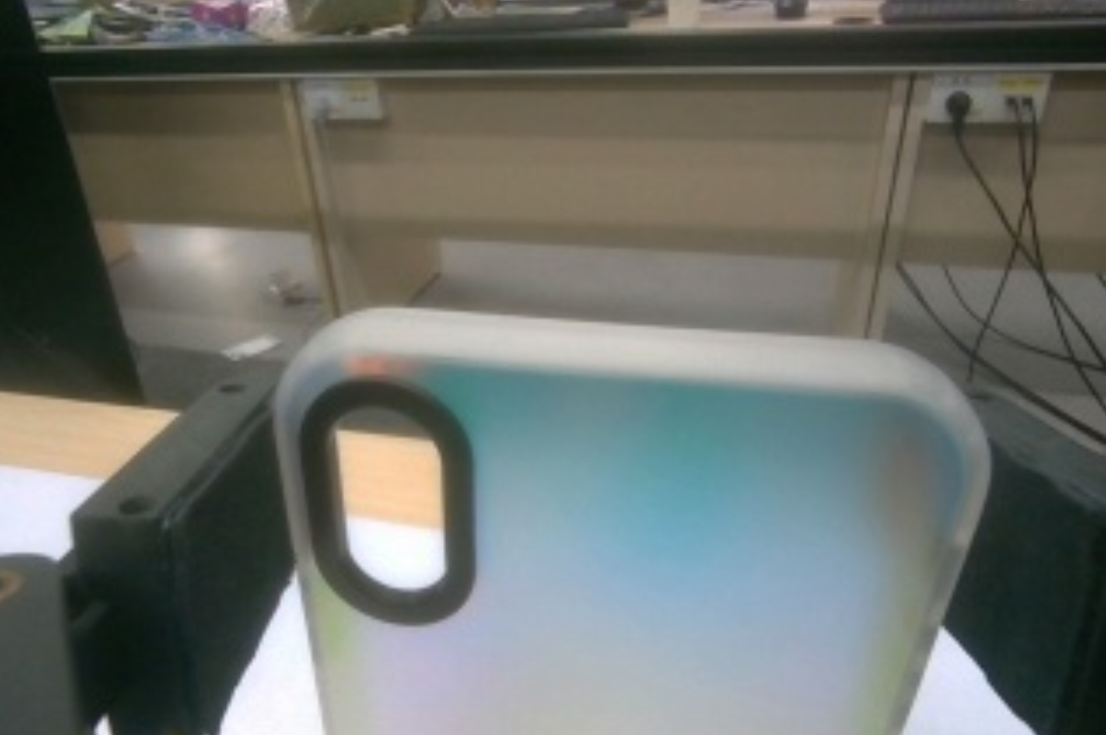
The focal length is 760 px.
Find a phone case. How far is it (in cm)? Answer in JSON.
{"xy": [715, 484], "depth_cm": 7.2}
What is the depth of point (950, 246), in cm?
140.7
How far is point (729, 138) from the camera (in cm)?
143.0
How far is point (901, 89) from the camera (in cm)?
129.5
